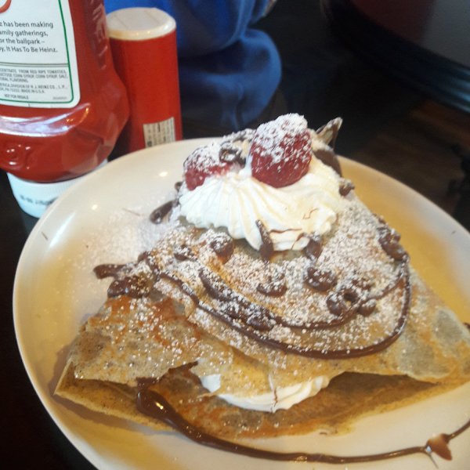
Operator: Which is greater in size, the whipped cream swirl located at (265,205) or the shaker cap located at (139,23)?
Robot: The whipped cream swirl
Operator: Distance from the red shaker located at (147,75) to the whipped cream swirl located at (265,205)?
Robot: 130 millimetres
Operator: Checking: how far is the strawberry located at (281,151) from my camera right now?
Robot: 326 millimetres
Operator: How far does the camera sit from the whipped cream swirl located at (265,205)?
Robot: 327 millimetres
Operator: Camera distance of the red shaker located at (147,75)?
Robot: 398 millimetres
